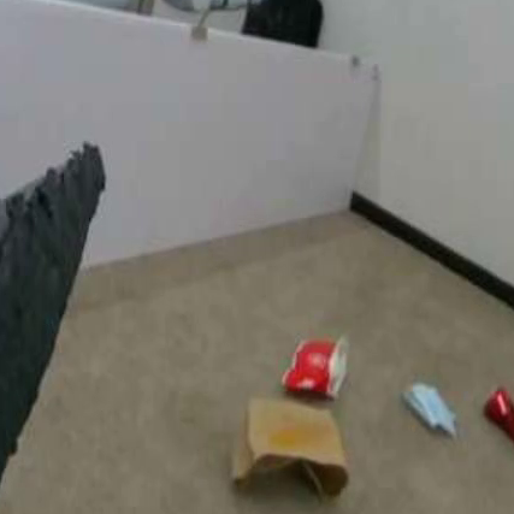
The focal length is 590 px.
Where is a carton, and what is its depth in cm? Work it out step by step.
Position in the image: (318, 366)
Edge pixels: (287, 369), (346, 369)
Span in pixels = 346 − 287 = 59 px
Physical span ≈ 11.2 cm
Depth = focal length × physical span ÷ span in pixels = 590 × 11.2 ÷ 59 = 112.0 cm
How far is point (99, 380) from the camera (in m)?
0.939
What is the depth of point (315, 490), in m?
0.885
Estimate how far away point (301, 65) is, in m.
1.621
